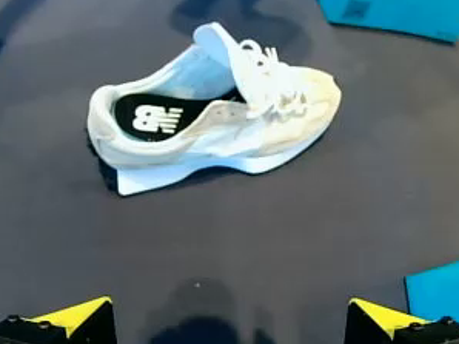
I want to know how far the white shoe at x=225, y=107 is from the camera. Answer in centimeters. Maybe 27.4 cm.
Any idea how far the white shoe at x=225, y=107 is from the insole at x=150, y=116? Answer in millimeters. Best guess: 82 mm.
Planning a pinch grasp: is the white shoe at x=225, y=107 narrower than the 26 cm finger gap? yes
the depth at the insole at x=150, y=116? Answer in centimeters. Roughly 30.8 cm.
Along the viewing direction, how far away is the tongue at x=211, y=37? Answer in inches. Close to 10.3 in.
